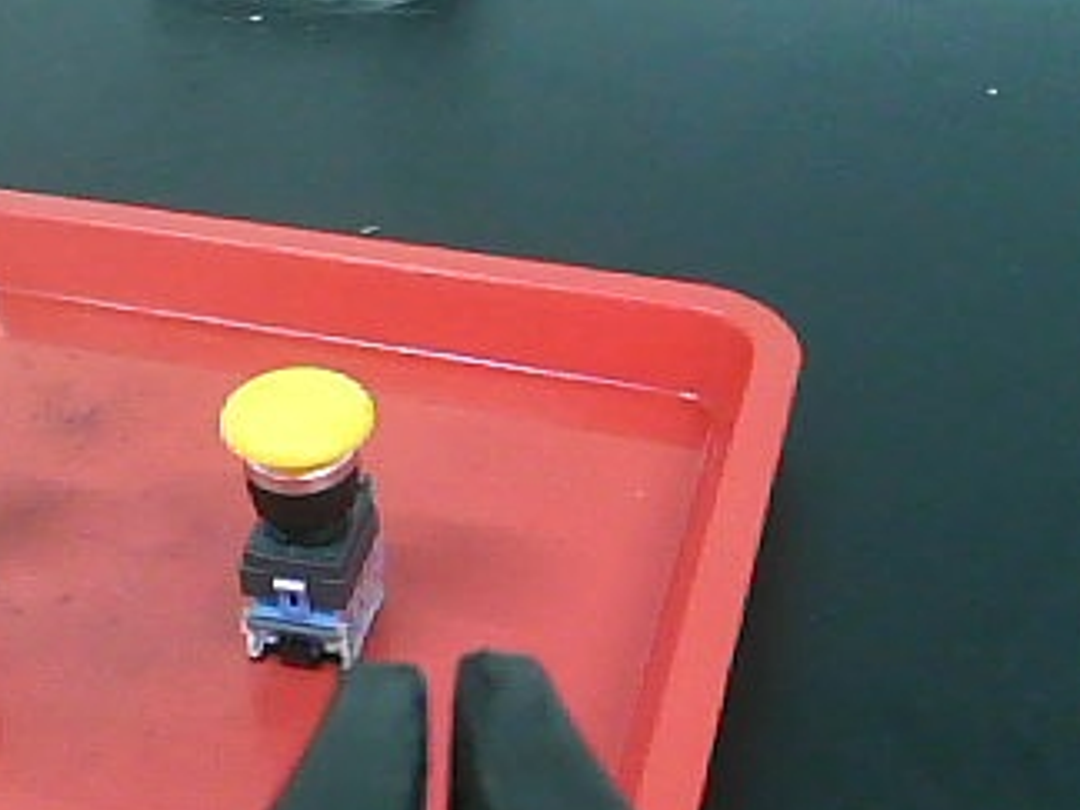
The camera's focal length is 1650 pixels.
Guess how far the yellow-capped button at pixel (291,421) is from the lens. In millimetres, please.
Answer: 412mm.
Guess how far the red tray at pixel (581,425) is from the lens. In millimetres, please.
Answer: 532mm.
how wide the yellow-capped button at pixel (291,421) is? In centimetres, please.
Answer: 3.8cm.
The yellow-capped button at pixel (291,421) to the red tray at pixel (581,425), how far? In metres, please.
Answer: 0.146m.
